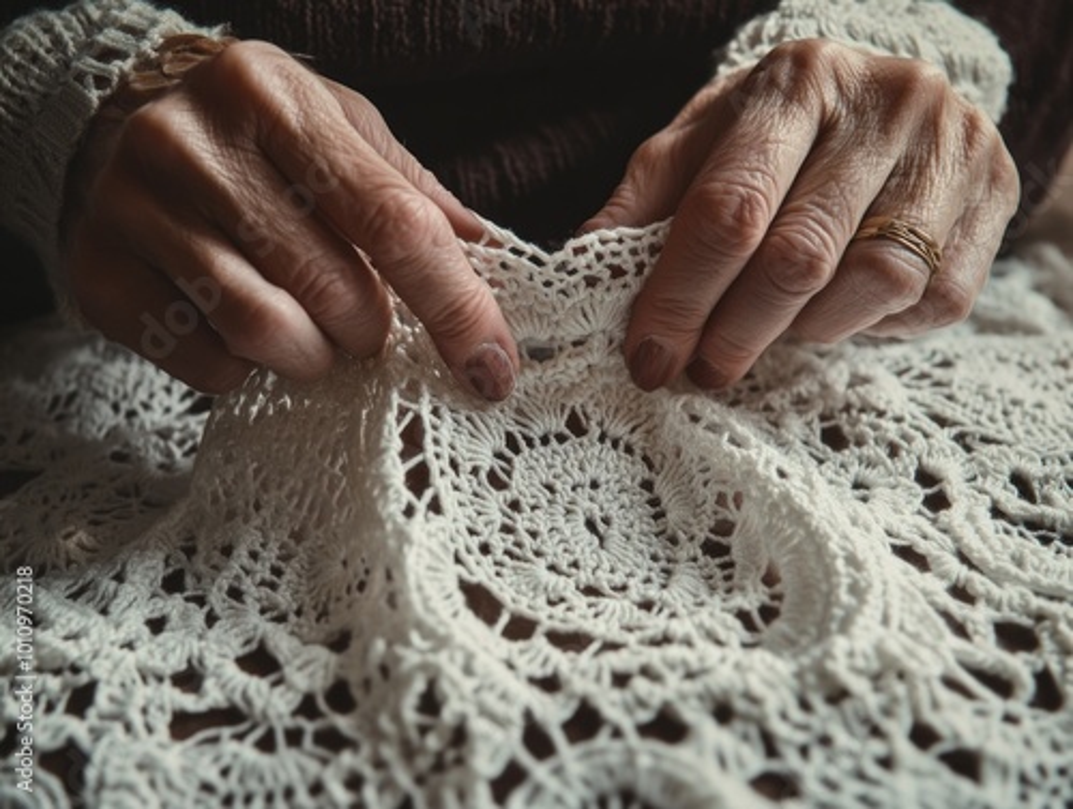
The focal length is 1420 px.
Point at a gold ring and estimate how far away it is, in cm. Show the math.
Position in the image: (904, 239)
Edges: (865, 219), (941, 258)
Apparent size = sqrt((941 - 865)^2 + (258 - 219)^2) = 85 px
Actual size ≈ 1.9 cm
Depth = focal length * actual size / apparent size = 1420 * 1.9 / 85 = 31.7 cm
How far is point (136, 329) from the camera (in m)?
0.320
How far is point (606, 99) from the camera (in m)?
0.413
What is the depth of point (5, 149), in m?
0.343
